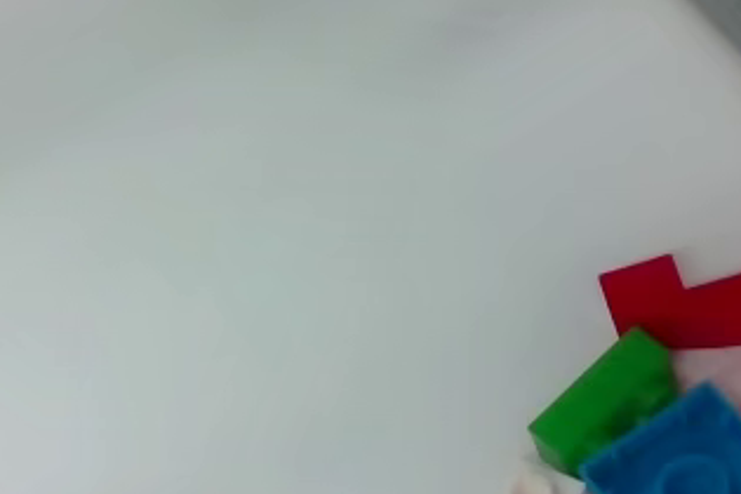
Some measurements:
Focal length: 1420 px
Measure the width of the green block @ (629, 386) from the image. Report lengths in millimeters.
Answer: About 14 mm
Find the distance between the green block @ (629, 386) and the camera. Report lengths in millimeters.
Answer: About 294 mm
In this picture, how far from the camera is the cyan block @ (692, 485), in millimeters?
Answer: About 280 mm
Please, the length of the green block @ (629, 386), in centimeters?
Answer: About 3.4 cm
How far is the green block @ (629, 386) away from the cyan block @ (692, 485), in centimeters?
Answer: About 2.4 cm
